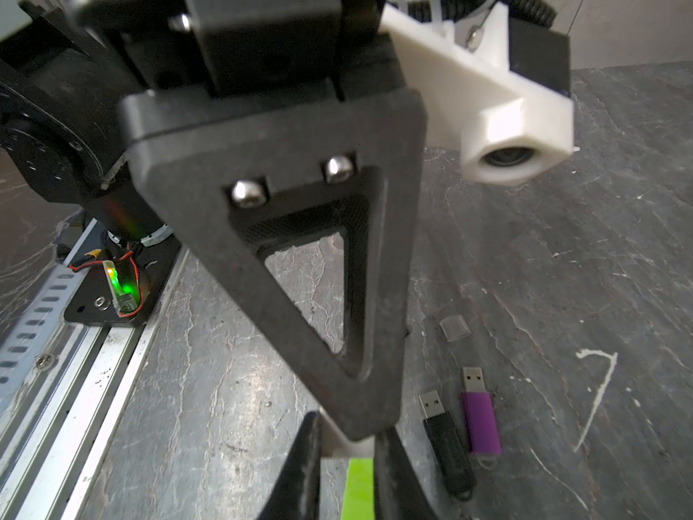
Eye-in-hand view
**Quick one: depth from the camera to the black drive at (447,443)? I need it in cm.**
Approximately 16.8 centimeters.

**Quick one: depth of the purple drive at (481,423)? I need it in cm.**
Approximately 17.3 centimeters.

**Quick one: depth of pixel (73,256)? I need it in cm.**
Approximately 27.8 centimeters.

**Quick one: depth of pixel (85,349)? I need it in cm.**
Approximately 23.5 centimeters.

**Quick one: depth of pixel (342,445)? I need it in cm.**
Approximately 8.8 centimeters.

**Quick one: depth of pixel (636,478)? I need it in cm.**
Approximately 15.9 centimeters.

